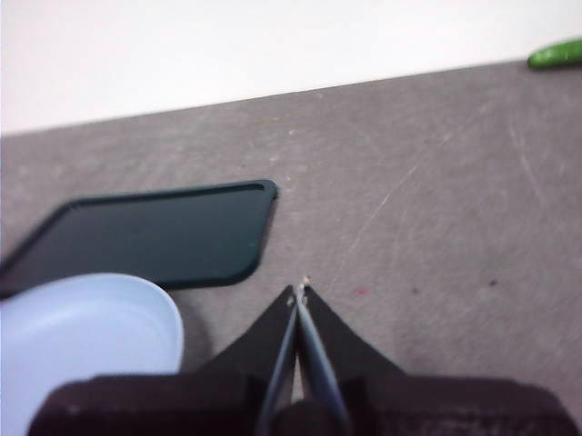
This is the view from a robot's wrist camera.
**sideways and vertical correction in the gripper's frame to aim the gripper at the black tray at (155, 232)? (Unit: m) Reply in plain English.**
Go 0.143 metres left and 0.091 metres down.

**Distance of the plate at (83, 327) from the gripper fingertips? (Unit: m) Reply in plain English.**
0.268 metres in a straight line.

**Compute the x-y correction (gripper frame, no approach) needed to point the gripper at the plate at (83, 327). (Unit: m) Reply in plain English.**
You'd move 0.169 metres left and 0.126 metres down.

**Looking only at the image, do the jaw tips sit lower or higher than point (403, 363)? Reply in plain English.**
The jaw tips are higher in the image.

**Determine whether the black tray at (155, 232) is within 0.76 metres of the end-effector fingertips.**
yes

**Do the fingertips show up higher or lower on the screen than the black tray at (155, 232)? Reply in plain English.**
In the picture, the fingertips appear lower than the black tray at (155, 232).

